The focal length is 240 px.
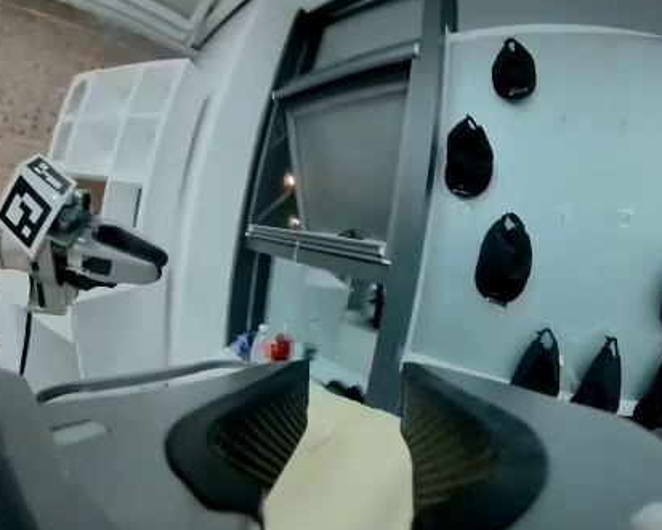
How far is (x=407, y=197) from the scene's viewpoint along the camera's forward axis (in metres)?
0.663

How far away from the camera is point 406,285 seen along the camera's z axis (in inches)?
26.33

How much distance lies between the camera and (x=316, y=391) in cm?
41.0

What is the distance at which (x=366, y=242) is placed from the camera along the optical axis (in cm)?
78.6

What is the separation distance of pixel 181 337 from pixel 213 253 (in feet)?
1.462

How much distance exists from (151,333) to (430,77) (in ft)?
5.502

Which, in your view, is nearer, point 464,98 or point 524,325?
point 524,325

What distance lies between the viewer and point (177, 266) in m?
1.150

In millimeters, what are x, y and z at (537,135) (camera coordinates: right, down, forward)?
(604, -375, 503)

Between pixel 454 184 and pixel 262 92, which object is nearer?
pixel 454 184

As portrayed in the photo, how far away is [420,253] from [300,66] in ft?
4.558

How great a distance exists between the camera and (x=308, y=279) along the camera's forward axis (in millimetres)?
1250

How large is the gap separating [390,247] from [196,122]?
125.8 centimetres

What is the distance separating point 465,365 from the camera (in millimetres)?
650

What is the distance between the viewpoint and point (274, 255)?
1085 mm

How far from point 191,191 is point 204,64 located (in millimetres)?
1132

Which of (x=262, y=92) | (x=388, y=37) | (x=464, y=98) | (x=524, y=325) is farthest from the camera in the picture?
(x=262, y=92)

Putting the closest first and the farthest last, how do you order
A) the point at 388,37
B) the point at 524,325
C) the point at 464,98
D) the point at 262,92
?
the point at 524,325, the point at 464,98, the point at 388,37, the point at 262,92

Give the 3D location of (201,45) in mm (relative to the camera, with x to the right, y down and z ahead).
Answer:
(-1204, -1881, 1526)

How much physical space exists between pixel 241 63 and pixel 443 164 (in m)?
1.147

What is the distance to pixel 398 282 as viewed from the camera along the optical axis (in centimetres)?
68.4

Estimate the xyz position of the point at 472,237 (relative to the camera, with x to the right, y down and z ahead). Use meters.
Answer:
(0.420, -0.077, 0.648)
